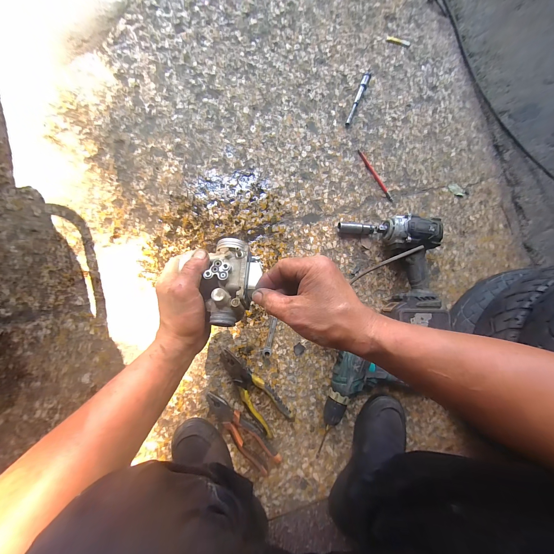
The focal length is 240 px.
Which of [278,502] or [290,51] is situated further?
[290,51]

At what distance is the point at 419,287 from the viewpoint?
487 mm

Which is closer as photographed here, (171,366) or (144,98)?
(171,366)

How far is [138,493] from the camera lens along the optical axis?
17.0 centimetres

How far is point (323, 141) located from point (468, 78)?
1.338 ft

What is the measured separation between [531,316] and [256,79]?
2.321 feet

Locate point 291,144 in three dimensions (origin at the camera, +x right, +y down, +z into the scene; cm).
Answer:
(3.4, -30.6, 54.5)

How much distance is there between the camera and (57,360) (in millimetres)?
471

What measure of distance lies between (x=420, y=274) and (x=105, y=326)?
66.1 cm

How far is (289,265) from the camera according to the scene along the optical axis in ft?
0.776

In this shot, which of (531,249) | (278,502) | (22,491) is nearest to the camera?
(22,491)

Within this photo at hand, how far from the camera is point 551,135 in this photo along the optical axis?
53.4cm

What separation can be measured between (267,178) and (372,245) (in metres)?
0.284

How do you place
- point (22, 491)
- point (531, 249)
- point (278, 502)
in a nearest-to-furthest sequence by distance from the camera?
point (22, 491) → point (278, 502) → point (531, 249)

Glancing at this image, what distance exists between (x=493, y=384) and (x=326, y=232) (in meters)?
0.405

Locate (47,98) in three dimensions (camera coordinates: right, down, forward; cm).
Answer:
(-48.7, -37.7, 49.9)

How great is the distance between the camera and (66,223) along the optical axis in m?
0.491

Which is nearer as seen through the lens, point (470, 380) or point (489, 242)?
point (470, 380)

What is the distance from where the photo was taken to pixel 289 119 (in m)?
0.550

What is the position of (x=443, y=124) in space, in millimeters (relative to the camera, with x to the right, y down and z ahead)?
(408, -373, 577)

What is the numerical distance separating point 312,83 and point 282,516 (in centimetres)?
95.1

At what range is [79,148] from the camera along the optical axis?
0.502 metres

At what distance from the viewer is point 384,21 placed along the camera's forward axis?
1.910ft
